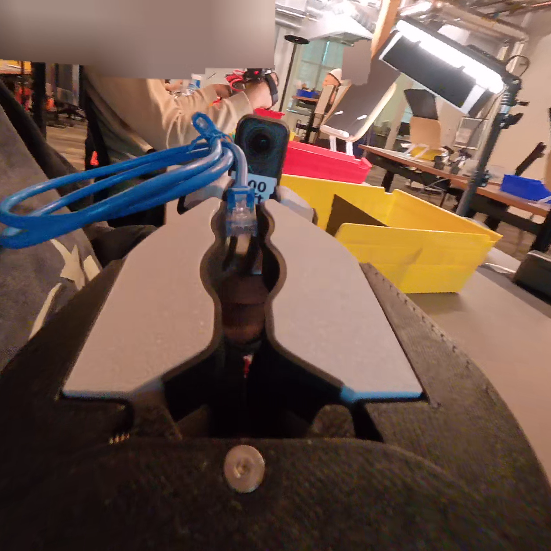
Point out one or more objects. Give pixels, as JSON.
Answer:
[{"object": "coil", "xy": [114, 196]}]

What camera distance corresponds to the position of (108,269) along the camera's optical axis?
0.291ft

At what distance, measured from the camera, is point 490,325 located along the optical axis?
506 millimetres

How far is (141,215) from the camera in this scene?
86.9cm

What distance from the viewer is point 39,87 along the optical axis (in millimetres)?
570

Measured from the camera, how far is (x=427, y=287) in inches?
20.91

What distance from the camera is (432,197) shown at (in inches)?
192.01

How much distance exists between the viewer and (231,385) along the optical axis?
28.0cm

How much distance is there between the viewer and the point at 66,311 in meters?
0.077

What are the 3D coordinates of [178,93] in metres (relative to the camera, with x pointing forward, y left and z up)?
(1.159, 0.352, 0.657)

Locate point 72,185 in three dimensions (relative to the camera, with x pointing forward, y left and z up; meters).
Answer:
(0.313, 0.196, 0.088)

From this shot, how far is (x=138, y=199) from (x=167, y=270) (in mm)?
47

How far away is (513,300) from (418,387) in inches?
25.18

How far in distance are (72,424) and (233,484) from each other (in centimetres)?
2.8
